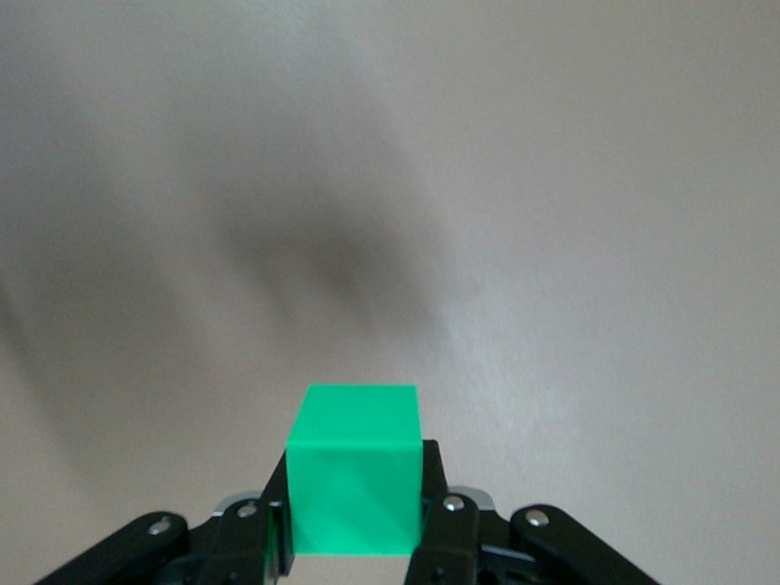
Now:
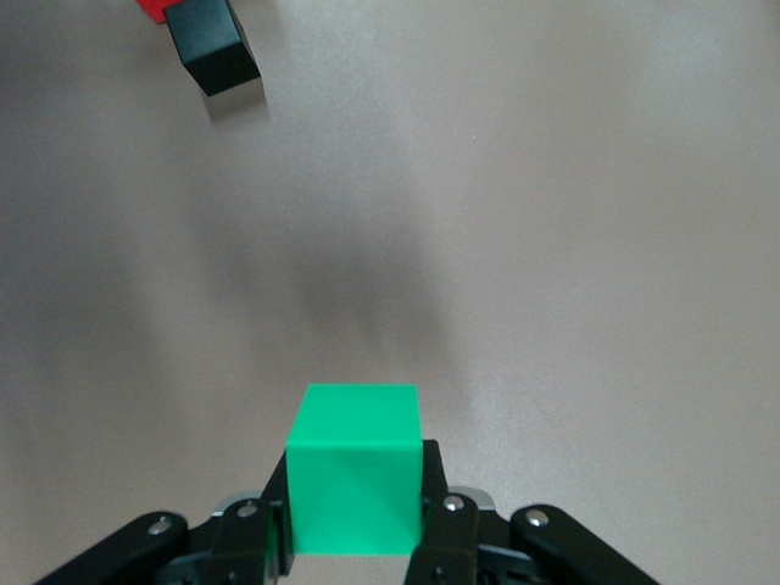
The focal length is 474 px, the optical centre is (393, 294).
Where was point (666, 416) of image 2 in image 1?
[557, 40]
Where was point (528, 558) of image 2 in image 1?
on the gripper
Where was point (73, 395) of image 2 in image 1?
[24, 108]
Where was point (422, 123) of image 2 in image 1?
out of view
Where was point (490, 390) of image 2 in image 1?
[395, 41]
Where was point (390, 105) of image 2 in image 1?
out of view
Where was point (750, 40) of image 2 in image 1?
out of view
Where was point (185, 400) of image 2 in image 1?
[125, 95]
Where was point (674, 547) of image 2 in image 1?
[572, 155]
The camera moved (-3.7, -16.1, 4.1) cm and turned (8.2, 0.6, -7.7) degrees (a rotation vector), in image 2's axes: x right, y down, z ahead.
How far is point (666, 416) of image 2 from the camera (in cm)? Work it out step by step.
Match in image 1: (557, 40)
Lens distortion: small
Without the rotation = (557, 40) rotated by (-8.2, -0.6, 7.7) degrees = (568, 144)
Disparity in y = 144 − 416 = -272 px
Pixels from centre = 144 − 294 = -150 px
Depth = (focal length × move down − pixels from centre × move ahead) / disparity = (474 × (-16.1) − (-150) × 4.1) / (-272) = (-7631.4 − (-615)) / (-272) = -7016.4 / (-272) = 25.8 cm
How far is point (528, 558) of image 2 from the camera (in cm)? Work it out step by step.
Match in image 1: it moves with the camera, so can't triangulate
Depth ≈ 10.2 cm
